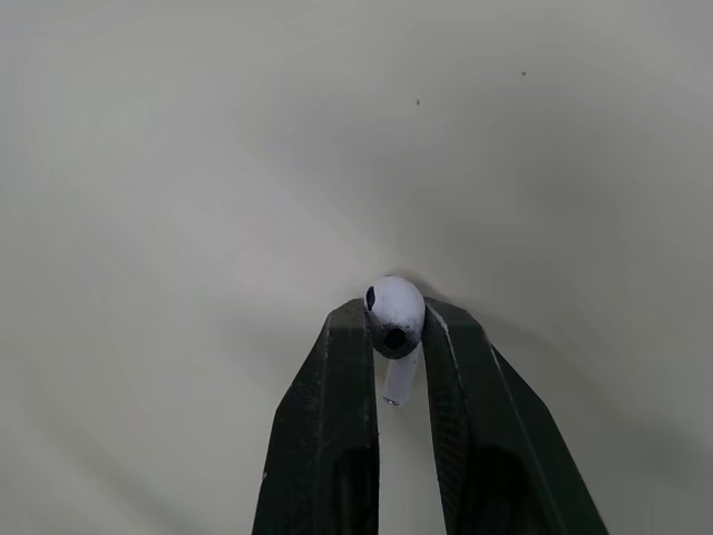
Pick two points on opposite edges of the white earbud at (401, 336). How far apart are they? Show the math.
True size ≈ 2.6 cm
Edges: (389, 275), (412, 387)
Size in the image = √((412 − 389)² + (387 − 275)²) = 114 px
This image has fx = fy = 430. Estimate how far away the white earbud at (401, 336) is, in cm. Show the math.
Depth = focal length × true size ÷ size in the image = 430 × 2.6 ÷ 114 = 9.8 cm
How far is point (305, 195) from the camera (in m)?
0.108
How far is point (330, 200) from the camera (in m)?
0.107
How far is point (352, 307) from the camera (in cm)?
9.1
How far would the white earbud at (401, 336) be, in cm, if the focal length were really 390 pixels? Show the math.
Depth = focal length × true size ÷ size in the image = 390 × 2.6 ÷ 114 = 8.9 cm
